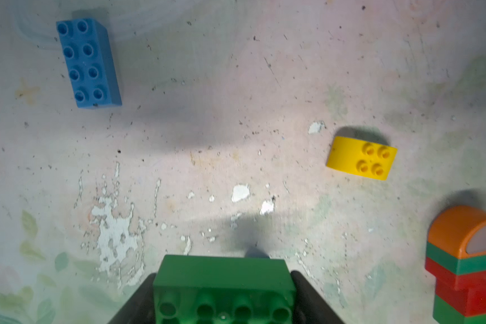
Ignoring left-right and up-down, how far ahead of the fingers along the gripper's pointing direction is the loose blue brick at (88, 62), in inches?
4.8
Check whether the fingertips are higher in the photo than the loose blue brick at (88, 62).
no
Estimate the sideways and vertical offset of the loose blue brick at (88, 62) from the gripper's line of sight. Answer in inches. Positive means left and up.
(4.6, 3.5)
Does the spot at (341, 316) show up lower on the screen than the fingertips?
yes
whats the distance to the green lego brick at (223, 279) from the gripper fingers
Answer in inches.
0.8
